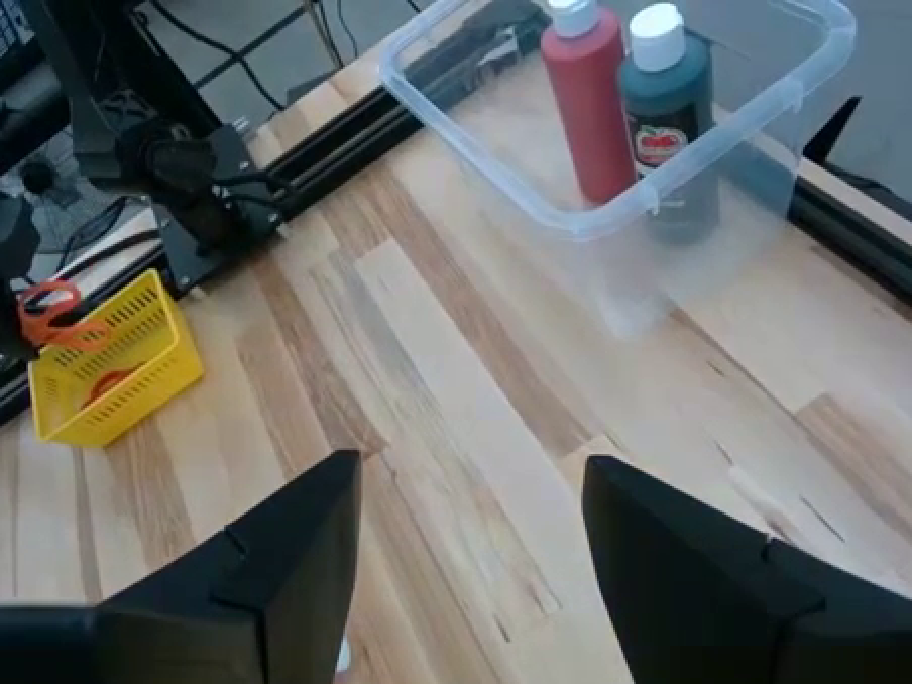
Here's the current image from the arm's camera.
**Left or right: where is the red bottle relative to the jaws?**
right

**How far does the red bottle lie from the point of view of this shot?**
40.3 cm

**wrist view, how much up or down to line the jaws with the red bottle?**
9.6 cm up

